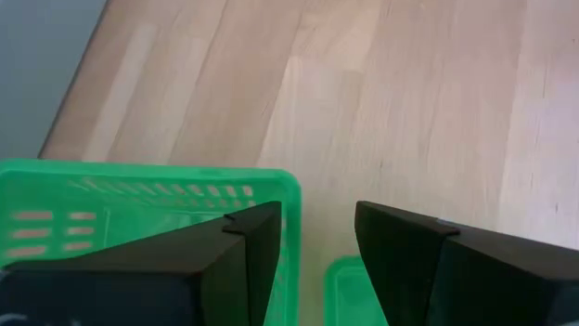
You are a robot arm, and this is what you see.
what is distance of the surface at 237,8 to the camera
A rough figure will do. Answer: 0.19 m.
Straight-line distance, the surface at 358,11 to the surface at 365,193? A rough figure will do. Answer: 0.12 m.
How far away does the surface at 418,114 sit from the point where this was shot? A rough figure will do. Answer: 0.18 m.
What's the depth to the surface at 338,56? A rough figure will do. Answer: 0.19 m.
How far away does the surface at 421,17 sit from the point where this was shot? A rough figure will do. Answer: 0.19 m.
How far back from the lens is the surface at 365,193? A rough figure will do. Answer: 0.17 m.
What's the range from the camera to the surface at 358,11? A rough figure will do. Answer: 0.19 m.
